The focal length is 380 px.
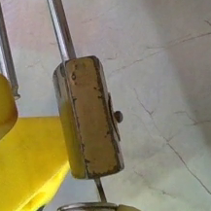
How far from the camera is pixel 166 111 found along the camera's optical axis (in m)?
0.132

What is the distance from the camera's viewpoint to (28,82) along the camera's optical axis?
0.278 meters

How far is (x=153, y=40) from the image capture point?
14.6 cm

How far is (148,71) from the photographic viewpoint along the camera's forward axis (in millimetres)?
146

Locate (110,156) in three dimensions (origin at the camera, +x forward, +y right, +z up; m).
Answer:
(0.090, 0.001, -0.012)

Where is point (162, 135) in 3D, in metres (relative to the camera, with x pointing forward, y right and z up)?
(0.132, 0.020, -0.010)

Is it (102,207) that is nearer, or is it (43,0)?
(102,207)

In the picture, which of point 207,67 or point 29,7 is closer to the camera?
point 207,67

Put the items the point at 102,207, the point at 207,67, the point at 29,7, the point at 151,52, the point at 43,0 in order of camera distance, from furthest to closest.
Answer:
the point at 29,7, the point at 43,0, the point at 151,52, the point at 207,67, the point at 102,207

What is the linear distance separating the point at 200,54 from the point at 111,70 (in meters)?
0.057

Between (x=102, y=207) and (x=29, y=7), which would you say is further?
(x=29, y=7)

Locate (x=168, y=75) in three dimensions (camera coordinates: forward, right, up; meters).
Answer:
(0.134, 0.022, 0.011)

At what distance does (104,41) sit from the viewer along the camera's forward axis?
18.2 cm

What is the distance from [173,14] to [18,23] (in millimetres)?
225

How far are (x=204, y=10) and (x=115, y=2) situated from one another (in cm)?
6.5

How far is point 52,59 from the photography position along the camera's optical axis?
24.2 centimetres

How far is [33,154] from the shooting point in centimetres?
13.8

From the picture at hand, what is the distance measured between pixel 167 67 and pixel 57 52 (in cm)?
11.3

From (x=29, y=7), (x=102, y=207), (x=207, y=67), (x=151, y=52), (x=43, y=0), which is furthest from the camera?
(x=29, y=7)

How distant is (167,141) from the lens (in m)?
0.129

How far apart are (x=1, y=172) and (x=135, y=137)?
0.051m

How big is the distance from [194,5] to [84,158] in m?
0.069

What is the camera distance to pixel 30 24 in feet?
0.982
